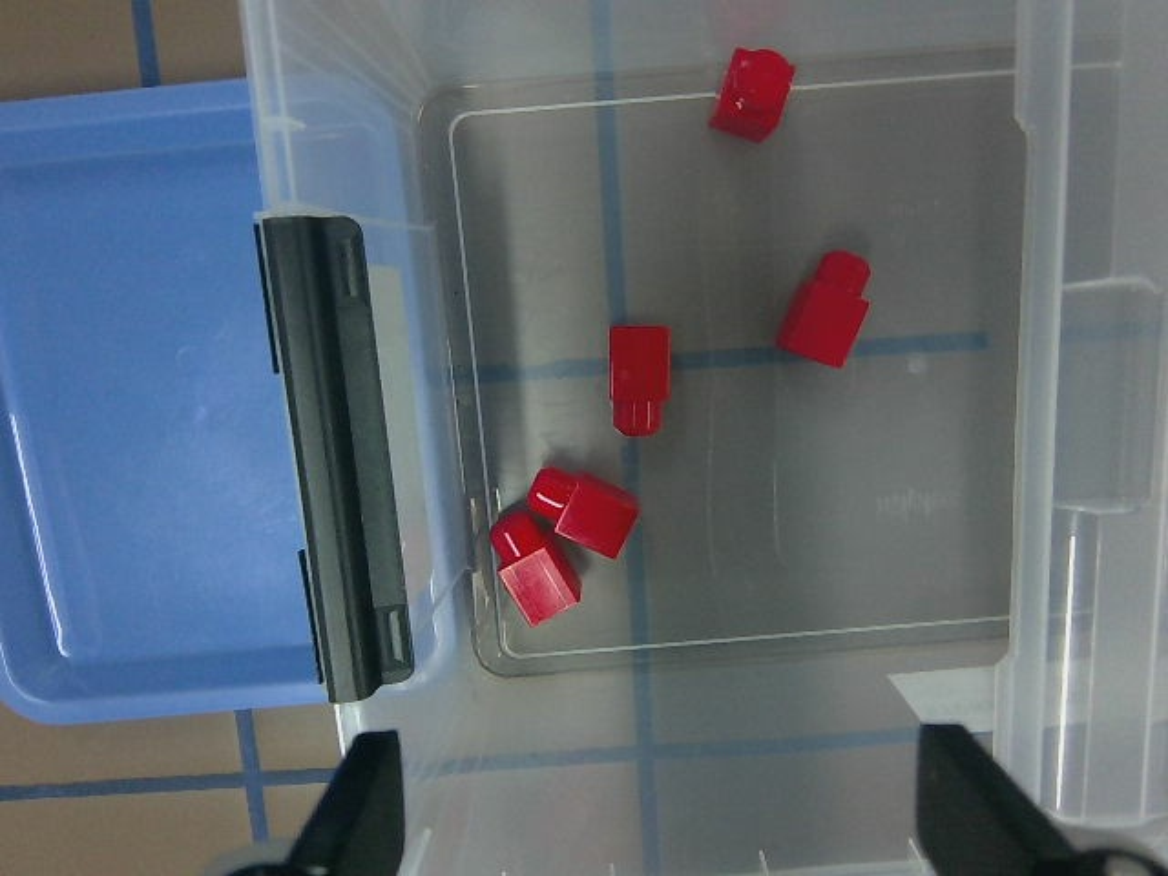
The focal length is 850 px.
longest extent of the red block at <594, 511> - 2.2 inches
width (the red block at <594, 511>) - 1.3 inches
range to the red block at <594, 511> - 17.3 inches
